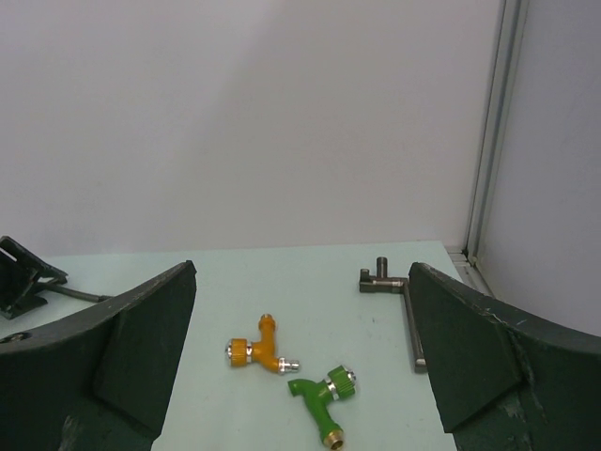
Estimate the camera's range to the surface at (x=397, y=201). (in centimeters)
~74.7 cm
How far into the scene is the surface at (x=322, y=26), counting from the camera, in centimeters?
~59.4 cm
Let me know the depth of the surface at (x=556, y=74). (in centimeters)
~48.6 cm
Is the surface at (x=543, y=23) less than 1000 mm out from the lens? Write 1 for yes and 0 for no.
1
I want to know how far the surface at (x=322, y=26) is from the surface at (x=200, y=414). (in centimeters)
~60.5 cm
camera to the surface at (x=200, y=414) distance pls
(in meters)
~0.471 m
